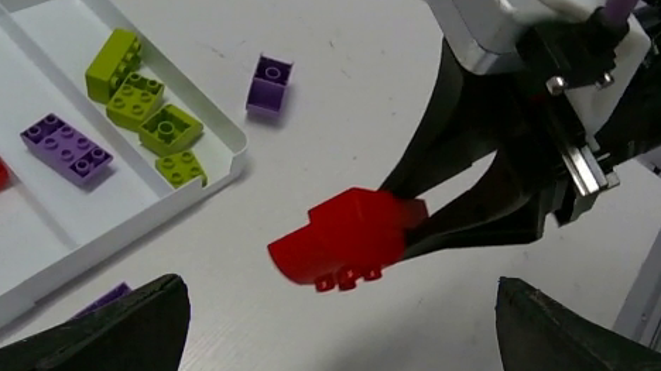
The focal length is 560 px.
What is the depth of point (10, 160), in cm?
43.2
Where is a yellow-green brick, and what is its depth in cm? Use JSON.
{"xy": [117, 58], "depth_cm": 47.6}
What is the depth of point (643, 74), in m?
0.209
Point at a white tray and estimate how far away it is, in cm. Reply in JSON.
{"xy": [4, 58], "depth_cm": 47.8}
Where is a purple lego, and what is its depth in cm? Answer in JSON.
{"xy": [51, 140], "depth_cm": 42.8}
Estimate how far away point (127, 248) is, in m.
0.427
